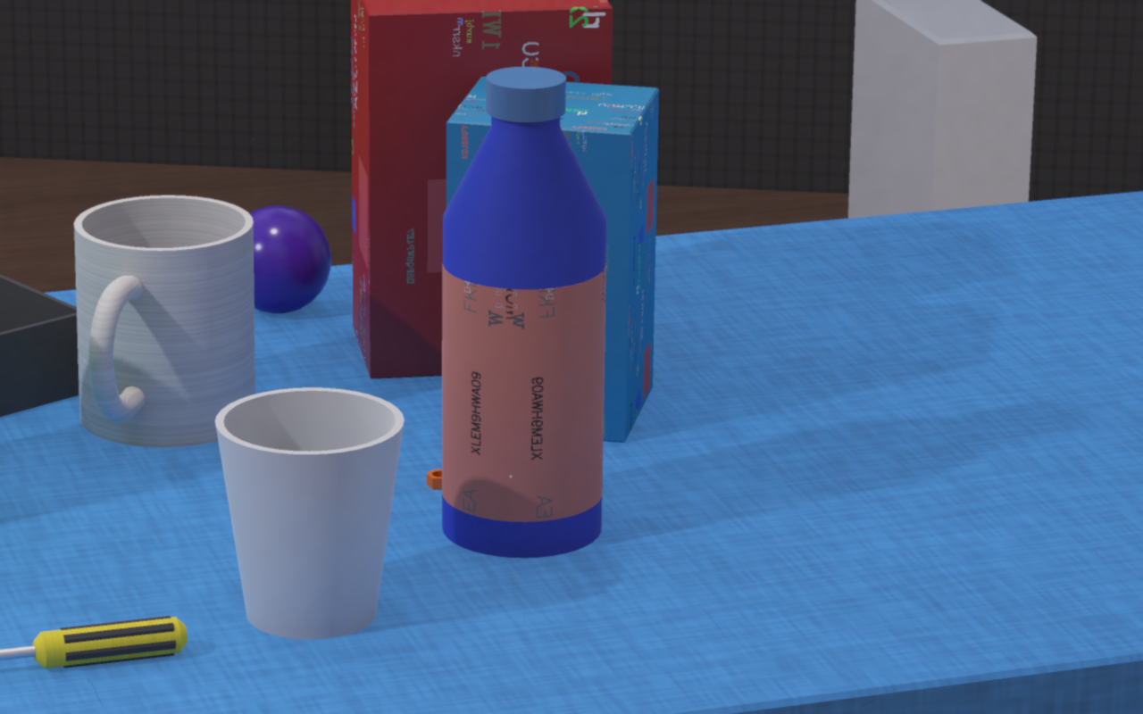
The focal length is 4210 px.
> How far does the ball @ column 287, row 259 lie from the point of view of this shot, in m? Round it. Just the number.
1.8
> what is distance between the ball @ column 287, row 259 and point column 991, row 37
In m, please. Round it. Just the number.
2.0
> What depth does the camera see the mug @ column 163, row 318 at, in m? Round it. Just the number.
1.7
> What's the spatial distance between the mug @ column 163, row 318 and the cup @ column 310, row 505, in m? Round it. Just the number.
0.2
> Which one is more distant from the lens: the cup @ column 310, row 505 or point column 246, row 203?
point column 246, row 203
